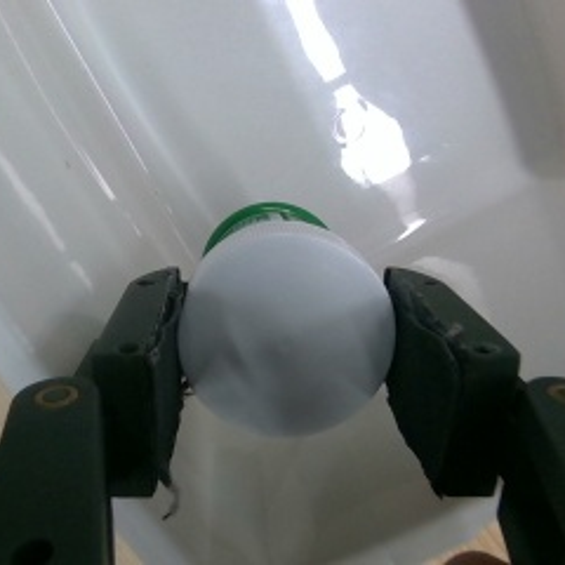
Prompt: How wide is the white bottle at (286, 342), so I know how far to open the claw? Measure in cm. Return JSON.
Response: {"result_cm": 3.8}

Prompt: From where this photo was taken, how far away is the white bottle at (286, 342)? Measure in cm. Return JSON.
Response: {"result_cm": 9.0}

